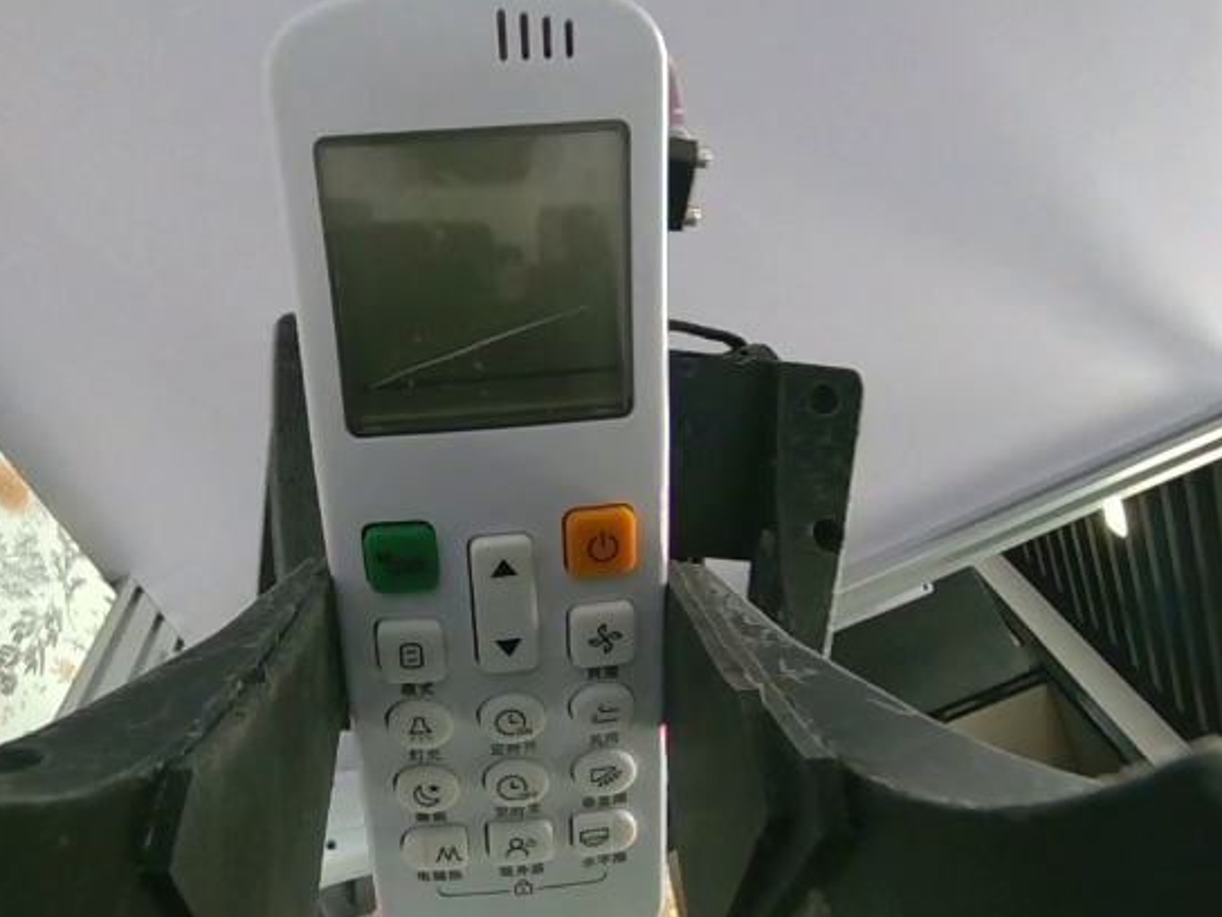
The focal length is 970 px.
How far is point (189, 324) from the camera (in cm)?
71.4
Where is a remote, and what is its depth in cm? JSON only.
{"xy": [463, 91], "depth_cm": 10.9}
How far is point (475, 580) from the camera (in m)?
0.130
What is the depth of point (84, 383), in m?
0.725
